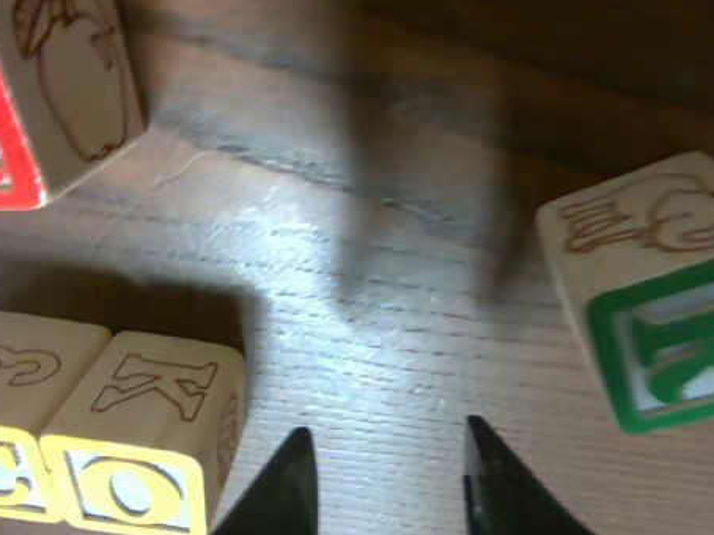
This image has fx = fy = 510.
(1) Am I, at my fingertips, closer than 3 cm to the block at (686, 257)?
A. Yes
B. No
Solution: B
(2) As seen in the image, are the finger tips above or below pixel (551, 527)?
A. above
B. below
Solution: A
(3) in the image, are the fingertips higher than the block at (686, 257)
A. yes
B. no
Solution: B
